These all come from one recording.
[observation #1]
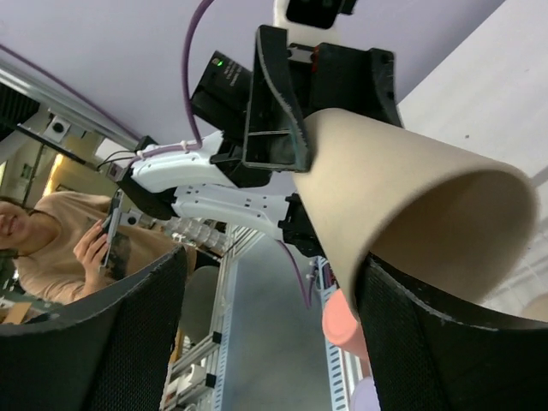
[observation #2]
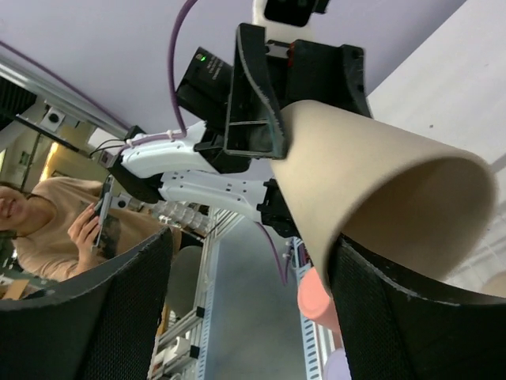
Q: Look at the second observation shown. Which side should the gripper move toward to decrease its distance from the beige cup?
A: Right.
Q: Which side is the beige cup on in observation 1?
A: Right.
